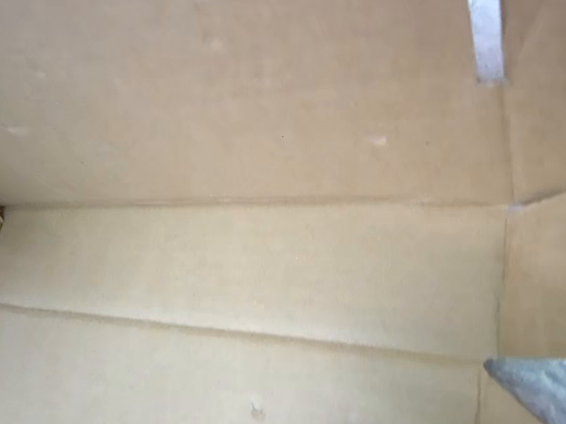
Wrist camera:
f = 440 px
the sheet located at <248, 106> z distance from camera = 13.7 cm
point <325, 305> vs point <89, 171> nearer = Point <325, 305>
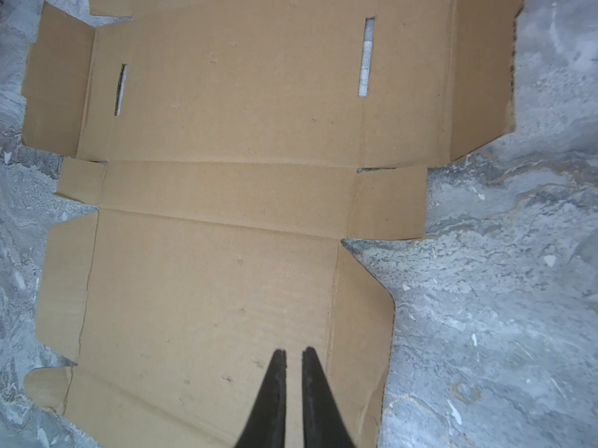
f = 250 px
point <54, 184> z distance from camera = 31.3 cm
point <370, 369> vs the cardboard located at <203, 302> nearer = Point <370, 369>
